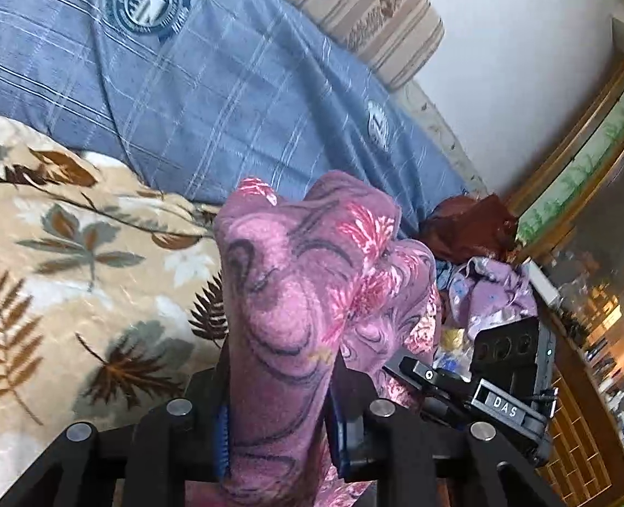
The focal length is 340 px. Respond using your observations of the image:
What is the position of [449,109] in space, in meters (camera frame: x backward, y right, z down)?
(-1.188, 0.559, -0.569)

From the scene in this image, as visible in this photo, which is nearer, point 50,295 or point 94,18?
point 50,295

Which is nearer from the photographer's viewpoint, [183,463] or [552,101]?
[183,463]

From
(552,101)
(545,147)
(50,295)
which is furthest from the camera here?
(545,147)

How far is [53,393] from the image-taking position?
216 millimetres

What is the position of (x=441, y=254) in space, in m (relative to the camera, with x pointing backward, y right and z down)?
(-0.925, 0.374, 0.003)

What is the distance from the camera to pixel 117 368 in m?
0.282

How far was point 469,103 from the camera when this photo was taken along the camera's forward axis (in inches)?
47.10

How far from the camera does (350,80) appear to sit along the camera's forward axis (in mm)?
670

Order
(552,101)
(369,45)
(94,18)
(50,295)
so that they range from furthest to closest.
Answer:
(552,101) > (369,45) > (94,18) > (50,295)

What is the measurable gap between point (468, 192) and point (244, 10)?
43.39 inches

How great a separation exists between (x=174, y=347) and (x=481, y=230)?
0.841 m

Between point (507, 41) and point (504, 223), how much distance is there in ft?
2.630

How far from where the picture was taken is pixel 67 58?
0.352m

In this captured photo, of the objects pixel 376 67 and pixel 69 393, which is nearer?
pixel 69 393

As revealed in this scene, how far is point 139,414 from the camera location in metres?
0.268

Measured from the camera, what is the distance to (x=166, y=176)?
0.541 meters

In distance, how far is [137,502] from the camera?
45mm

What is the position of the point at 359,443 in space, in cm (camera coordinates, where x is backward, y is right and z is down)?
(-7.3, 1.2, 4.6)

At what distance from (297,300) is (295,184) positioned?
0.639 metres

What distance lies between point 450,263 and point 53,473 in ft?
3.224

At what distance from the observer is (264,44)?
1.755 feet

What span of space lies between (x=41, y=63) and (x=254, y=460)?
57.7cm
